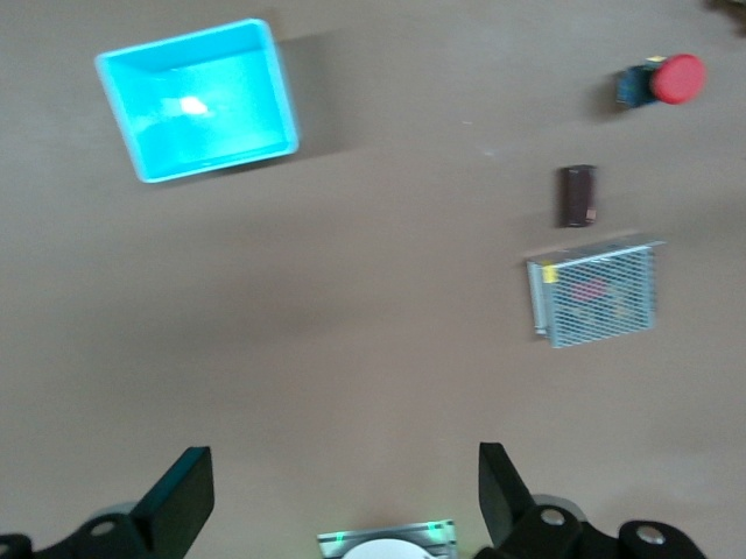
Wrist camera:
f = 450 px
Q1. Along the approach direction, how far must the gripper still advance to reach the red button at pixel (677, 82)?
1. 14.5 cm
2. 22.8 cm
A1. 2

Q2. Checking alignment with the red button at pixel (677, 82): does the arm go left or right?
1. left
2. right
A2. 2

